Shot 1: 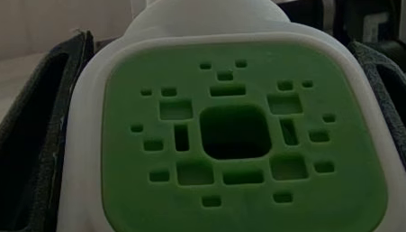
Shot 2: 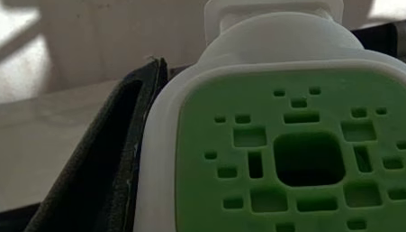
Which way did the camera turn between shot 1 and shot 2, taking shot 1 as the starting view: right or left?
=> left
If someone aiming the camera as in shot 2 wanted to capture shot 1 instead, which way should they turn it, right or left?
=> right
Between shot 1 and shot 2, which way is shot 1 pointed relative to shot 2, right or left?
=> right
